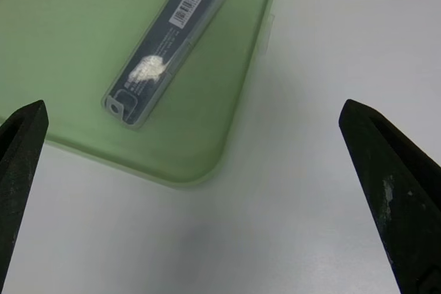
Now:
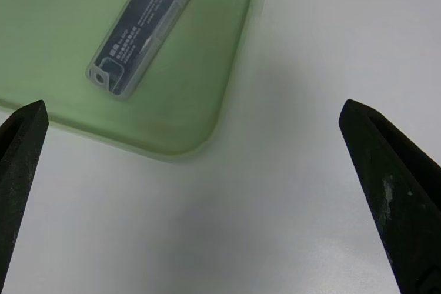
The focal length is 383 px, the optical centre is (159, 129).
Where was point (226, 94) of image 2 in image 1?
[231, 127]
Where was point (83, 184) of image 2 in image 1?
[94, 207]
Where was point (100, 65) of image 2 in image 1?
[114, 96]
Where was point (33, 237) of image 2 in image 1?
[44, 256]
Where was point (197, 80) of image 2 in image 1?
[205, 113]
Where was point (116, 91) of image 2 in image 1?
[130, 121]
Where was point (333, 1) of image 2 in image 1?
[331, 45]
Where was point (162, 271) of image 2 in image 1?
[168, 292]
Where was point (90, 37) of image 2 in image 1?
[106, 69]
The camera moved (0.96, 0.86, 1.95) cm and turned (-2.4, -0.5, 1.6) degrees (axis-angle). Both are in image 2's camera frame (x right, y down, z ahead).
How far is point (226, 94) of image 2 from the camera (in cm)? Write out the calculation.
Same point in image 1: (231, 127)
Lens distortion: small
With the camera's turn undone = (231, 127) rotated by (2.4, 0.5, -1.6) degrees = (234, 109)
Parallax in y = 109 - 94 = 15 px
Pixels from centre = 109 - 129 = -20 px
Depth = (focal length · move down - pixels from centre · move ahead) / parallax = (383 · 0.86 - (-20) · 1.95) / 15 = (329.38 - (-39)) / 15 = 368.38 / 15 = 24.6 cm
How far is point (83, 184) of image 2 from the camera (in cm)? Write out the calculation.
Same point in image 1: (94, 207)
Lens distortion: small
With the camera's turn undone = (94, 207) rotated by (2.4, 0.5, -1.6) degrees = (100, 192)
Parallax in x = 100 - 83 = 17 px
Pixels from centre = 100 - 159 = -59 px
Depth = (focal length · move right - pixels from centre · move ahead) / parallax = (383 · 0.96 - (-59) · 1.95) / 17 = (367.68 - (-115.05)) / 17 = 482.73 / 17 = 28.4 cm
